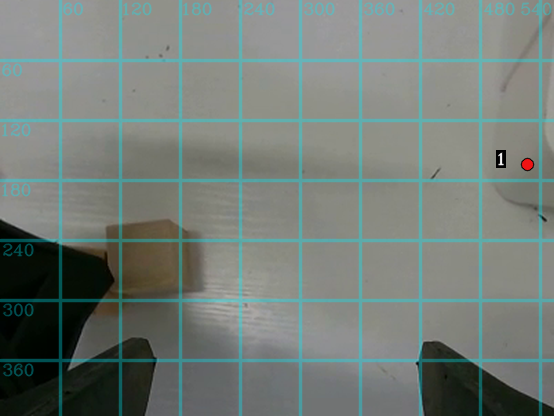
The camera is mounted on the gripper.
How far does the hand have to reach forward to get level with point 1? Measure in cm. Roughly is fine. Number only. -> 8
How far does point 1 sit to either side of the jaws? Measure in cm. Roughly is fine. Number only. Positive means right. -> 9
